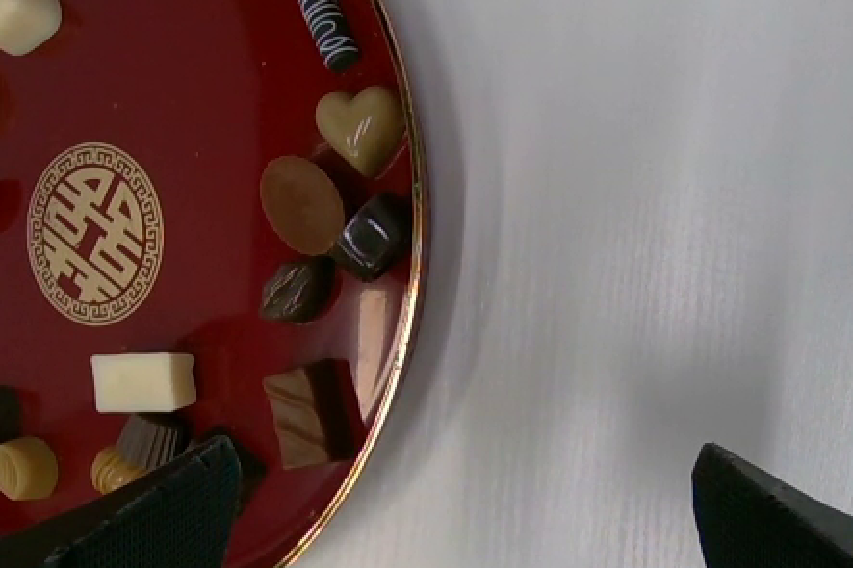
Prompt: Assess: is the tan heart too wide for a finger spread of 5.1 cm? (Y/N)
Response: N

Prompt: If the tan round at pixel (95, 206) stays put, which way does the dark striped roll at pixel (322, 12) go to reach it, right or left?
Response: left

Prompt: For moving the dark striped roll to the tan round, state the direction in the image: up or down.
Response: down

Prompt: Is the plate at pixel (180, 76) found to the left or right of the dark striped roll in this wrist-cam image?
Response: left

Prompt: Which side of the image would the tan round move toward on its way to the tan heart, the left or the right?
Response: right

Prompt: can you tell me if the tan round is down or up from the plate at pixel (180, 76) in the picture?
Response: down

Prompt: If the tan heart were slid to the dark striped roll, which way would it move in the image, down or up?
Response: up

